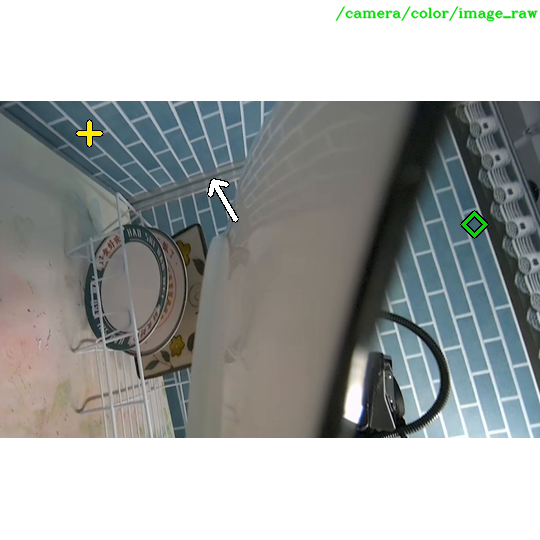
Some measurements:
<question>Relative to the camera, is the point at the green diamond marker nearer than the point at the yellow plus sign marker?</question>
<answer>No.</answer>
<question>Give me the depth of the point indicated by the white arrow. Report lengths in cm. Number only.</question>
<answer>80.6</answer>
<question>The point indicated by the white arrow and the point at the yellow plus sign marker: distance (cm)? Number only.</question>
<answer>35.5</answer>
